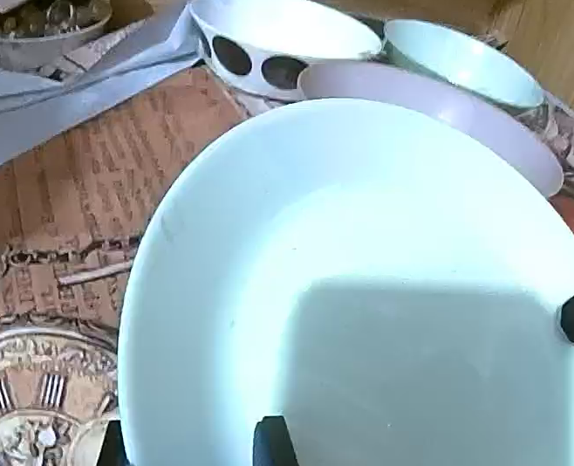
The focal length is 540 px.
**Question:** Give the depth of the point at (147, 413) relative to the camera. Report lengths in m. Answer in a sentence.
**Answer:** The point at (147, 413) lies at roughly 0.104 m from the camera.

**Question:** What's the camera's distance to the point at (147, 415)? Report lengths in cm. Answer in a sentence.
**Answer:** The range from the camera to the point at (147, 415) is 10.3 cm.

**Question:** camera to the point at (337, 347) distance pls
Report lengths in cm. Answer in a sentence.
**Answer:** Along the camera's viewing axis, the point at (337, 347) is 14.8 cm out.

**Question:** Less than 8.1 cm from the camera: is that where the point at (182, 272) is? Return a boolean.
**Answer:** False

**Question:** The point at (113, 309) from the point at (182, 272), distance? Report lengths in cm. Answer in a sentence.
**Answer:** Measured in 3D, the distance from the point at (113, 309) to the point at (182, 272) is 8.5 cm.

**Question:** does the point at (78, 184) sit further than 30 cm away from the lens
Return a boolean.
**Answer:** False

